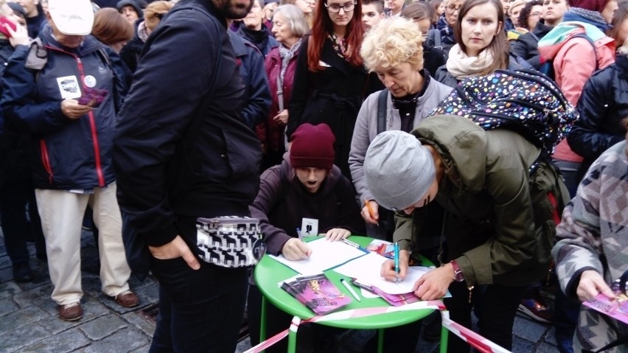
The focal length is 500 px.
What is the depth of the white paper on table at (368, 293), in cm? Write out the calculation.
Endpoints: (359, 288), (378, 297)
Real size ≈ 8.7 cm
Apparent size = sqrt((378 - 359)^2 + (297 - 288)^2) = 21 px
Depth = focal length * real size / apparent size = 500 * 8.7 / 21 = 207.1 cm
